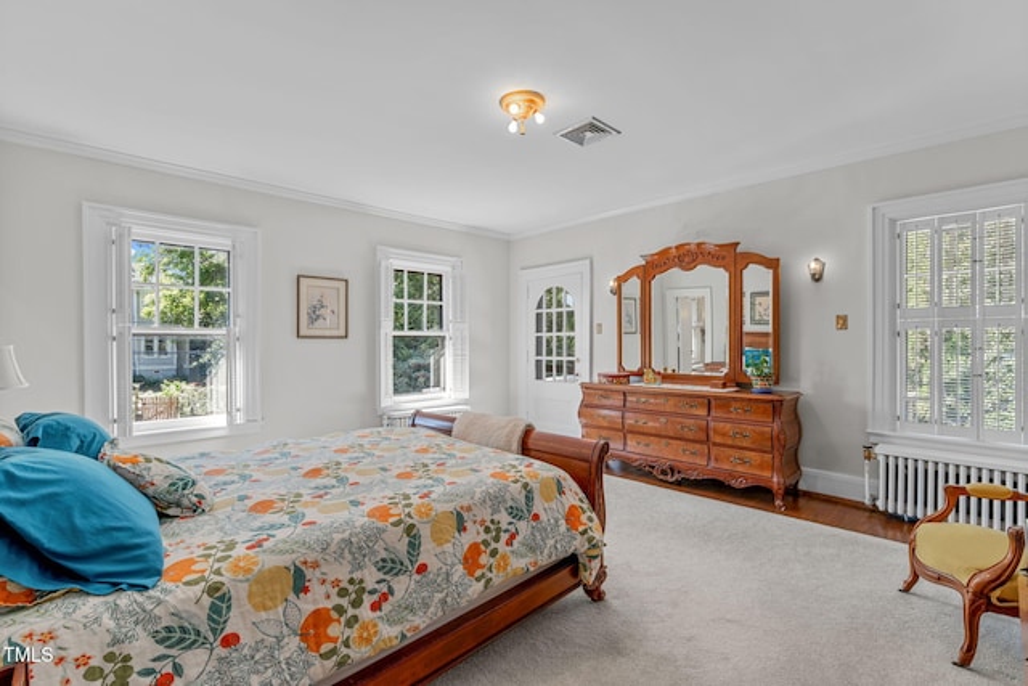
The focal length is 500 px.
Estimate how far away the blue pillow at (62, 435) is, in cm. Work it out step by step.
Opposite edges: (14, 421), (111, 439)
Actual span ≈ 38.2 cm
Span in the image = sqrt((111 - 14)^2 + (439 - 421)^2) = 99 px
Depth = focal length * actual span / span in the image = 500 * 38.2 / 99 = 192.9 cm
